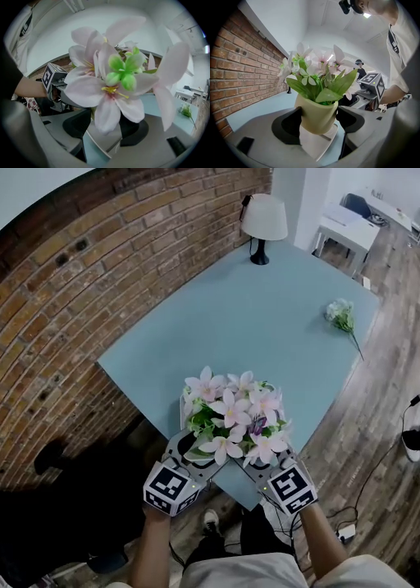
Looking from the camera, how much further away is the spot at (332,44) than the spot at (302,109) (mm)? 1175 millimetres.
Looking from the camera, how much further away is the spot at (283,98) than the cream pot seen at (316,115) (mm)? 465 millimetres.
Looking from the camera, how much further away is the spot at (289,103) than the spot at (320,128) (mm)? 383 millimetres.
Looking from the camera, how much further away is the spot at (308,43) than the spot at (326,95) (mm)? 1028 millimetres.
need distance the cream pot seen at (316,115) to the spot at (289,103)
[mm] 517 millimetres.
